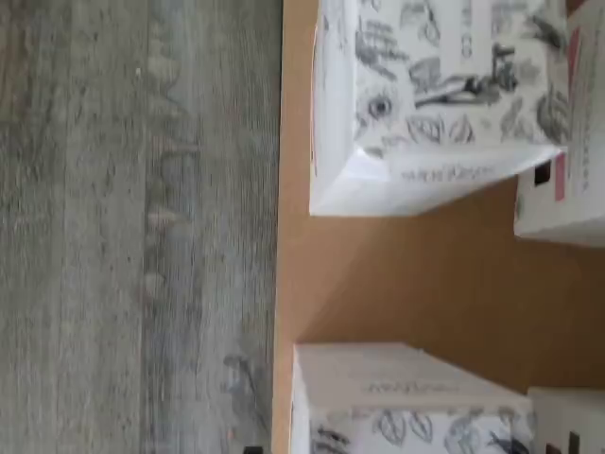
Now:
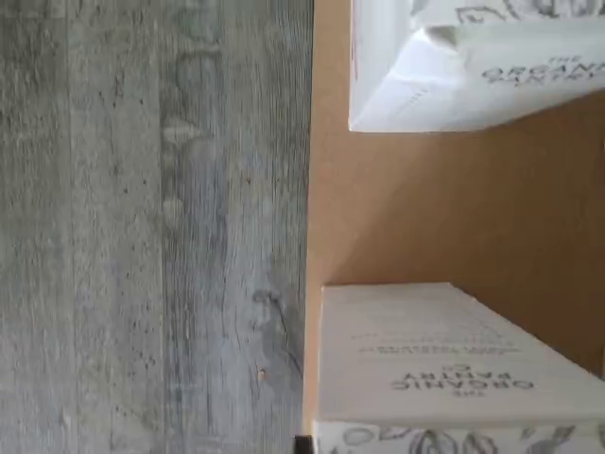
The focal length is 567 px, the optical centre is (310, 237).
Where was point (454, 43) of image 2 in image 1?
[381, 156]
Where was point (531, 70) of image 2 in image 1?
[433, 173]
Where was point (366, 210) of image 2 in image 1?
[324, 279]
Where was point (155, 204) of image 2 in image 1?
[137, 279]
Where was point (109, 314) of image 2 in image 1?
[90, 380]
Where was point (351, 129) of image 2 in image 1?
[311, 213]
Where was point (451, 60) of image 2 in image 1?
[380, 166]
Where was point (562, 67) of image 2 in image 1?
[453, 172]
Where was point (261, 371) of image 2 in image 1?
[230, 430]
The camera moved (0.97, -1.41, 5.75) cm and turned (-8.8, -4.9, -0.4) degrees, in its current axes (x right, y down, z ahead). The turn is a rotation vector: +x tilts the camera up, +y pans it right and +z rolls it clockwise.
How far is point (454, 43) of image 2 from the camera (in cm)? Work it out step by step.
Match in image 1: (381, 156)
Lens distortion: small
Corrected for the turn = (381, 156) rotated by (8.8, 4.9, 0.4) degrees = (435, 63)
Shift in y = 63 − 43 = 20 px
Pixels from centre = 63 − 237 = -174 px
Depth = (focal length × move down − pixels from centre × move ahead) / shift = (567 × (-1.41) − (-174) × 5.75) / 20 = (-799.47 − (-1000.5)) / 20 = 201.03 / 20 = 10.1 cm
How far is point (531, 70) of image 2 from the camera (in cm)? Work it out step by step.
Match in image 1: (433, 173)
Lens distortion: small
Corrected for the turn = (433, 173) rotated by (8.8, 4.9, 0.4) degrees = (490, 81)
Shift in x = 490 − 531 = -41 px
Pixels from centre = 490 − 310 = 180 px
Depth = (focal length × move right − pixels from centre × move ahead) / shift = (567 × 0.97 − 180 × 5.75) / (-41) = (549.99 − 1035) / (-41) = -485.01 / (-41) = 11.8 cm
